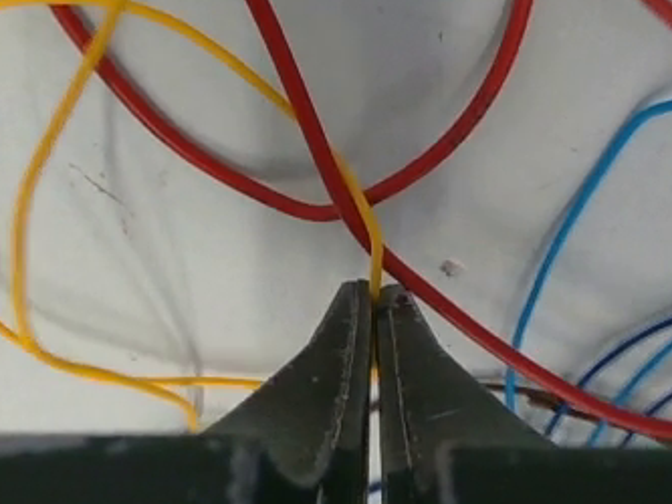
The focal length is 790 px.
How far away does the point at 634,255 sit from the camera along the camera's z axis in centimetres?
15.1

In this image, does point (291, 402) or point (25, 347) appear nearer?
point (291, 402)

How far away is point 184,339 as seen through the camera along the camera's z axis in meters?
0.176

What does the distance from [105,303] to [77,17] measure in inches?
2.46

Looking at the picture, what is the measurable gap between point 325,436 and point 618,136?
0.087 meters

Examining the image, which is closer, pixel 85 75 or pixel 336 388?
pixel 336 388

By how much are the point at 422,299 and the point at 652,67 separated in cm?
5.9

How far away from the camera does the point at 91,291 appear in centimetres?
17.2

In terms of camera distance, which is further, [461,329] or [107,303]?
[107,303]

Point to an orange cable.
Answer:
[33,156]

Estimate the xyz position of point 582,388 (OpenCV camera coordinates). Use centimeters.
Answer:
(5.3, 2.9, 16.7)

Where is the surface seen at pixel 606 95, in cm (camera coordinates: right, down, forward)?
(4.7, -2.7, 13.4)

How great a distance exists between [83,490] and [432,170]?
0.118m

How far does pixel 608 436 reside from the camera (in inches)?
6.84

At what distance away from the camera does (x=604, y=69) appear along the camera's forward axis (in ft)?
0.432

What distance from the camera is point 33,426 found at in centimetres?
19.6

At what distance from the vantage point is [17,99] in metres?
0.149

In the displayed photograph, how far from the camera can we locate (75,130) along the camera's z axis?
0.495 ft
